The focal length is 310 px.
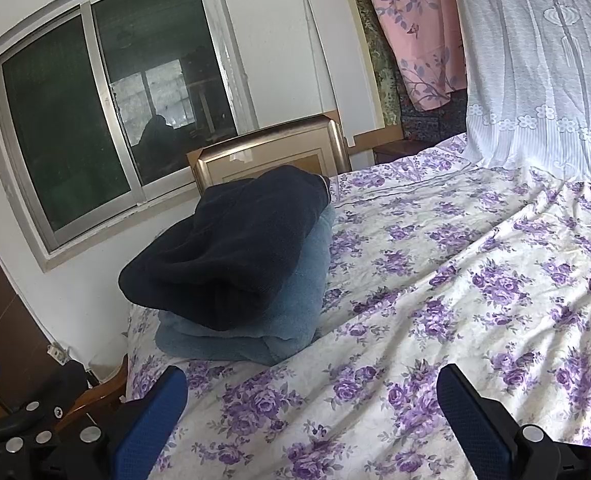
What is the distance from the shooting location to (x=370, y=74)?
4.160 feet

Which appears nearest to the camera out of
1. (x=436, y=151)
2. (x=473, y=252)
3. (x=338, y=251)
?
(x=473, y=252)

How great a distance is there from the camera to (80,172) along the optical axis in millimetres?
1070

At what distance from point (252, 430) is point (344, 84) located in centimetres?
135.9

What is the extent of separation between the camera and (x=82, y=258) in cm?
108.0

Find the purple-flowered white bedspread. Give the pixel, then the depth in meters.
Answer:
(490, 321), 0.269 meters

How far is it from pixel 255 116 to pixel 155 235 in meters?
0.648

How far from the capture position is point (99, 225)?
1.123 metres

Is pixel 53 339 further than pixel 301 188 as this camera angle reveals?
Yes

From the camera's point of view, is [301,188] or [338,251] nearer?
[301,188]

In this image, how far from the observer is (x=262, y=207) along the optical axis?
0.327 metres

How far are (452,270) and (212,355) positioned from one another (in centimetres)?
29.7

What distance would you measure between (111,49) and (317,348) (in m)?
1.412

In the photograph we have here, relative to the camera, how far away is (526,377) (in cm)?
19.7

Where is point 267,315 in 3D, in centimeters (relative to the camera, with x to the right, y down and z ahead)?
(-2.6, 6.9, 27.9)

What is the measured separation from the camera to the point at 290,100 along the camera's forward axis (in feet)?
4.101

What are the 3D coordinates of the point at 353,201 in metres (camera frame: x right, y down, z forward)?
(0.114, -0.079, 0.611)

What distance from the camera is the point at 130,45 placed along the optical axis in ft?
3.288
